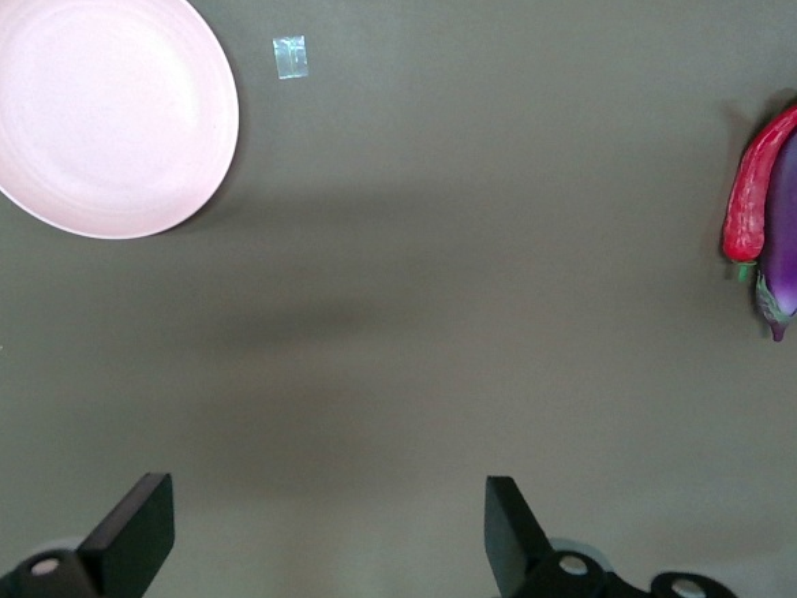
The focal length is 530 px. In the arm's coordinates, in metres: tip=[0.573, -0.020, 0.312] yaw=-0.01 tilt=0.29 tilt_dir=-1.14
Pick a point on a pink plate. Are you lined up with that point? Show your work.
Pink plate: pixel (96, 90)
Where the gripper would land: (304, 236)
Offset right in the image ≈ -0.151 m
Offset up in the image ≈ 0.123 m
Image right, in the arm's axes = (cos(yaw), sin(yaw)) = (cos(-0.01), sin(-0.01)) = (1.000, -0.010)
Image up, in the arm's axes = (-sin(yaw), cos(yaw)) = (0.010, 1.000)
Move = offset right × image right + offset up × image up = -0.151 × (1.000, -0.010) + 0.123 × (0.010, 1.000) = (-0.150, 0.125) m
Target = tip + move = (0.573, -0.020) + (-0.150, 0.125) = (0.423, 0.105) m
Length of the move = √((-0.150)² + 0.125²) = 0.195 m
Lined up (within 0.02 m)? 0.195 ≥ 0.02, so no
